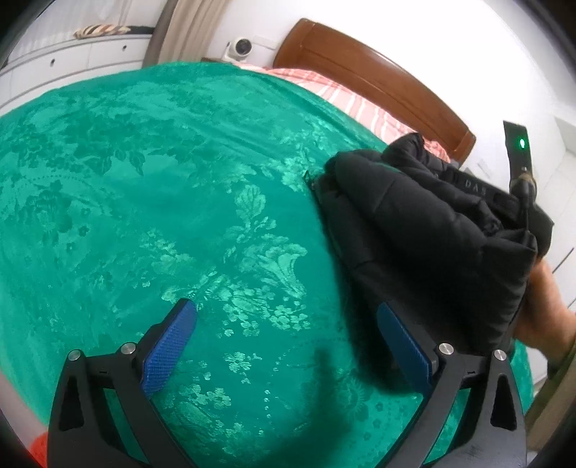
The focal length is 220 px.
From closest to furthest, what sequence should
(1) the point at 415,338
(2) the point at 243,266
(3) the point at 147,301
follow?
(1) the point at 415,338
(3) the point at 147,301
(2) the point at 243,266

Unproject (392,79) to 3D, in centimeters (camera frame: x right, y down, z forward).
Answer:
(83.6, -122.4, 126.8)

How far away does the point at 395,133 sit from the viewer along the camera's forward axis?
124.2cm

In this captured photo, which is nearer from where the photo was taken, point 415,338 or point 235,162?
point 415,338

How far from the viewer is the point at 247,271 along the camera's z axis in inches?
6.14

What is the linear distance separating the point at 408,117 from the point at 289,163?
169.5 centimetres

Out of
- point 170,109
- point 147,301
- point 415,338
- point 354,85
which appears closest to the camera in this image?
point 415,338

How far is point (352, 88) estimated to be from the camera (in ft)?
4.54

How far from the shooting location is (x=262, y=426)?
8.6cm

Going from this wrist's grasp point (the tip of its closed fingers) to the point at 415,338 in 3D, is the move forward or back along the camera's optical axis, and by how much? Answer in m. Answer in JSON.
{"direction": "back", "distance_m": 0.060}

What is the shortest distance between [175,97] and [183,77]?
194 millimetres

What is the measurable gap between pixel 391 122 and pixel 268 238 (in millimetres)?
1568

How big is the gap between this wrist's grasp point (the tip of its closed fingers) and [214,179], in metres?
0.14

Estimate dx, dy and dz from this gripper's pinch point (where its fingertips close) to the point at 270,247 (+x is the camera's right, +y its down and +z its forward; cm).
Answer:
(-1.2, -2.5, 5.0)

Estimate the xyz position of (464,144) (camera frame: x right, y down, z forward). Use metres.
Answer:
(1.580, -0.817, 1.367)

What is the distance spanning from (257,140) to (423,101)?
5.857ft

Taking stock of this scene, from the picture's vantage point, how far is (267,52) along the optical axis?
1402 mm

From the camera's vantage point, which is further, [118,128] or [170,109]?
[170,109]

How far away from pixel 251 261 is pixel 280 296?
33mm

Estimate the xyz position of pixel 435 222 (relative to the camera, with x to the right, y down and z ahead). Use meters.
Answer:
(0.107, -0.010, 0.133)

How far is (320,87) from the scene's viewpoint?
3.878 ft

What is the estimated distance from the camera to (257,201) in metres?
0.21

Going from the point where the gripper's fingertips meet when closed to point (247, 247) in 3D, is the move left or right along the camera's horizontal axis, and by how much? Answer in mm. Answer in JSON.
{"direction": "left", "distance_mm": 30}

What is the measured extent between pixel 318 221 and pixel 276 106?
384mm

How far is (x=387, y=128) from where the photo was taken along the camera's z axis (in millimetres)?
1224

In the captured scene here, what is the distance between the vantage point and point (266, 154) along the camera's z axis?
0.29m

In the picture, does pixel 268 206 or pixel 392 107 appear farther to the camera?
pixel 392 107
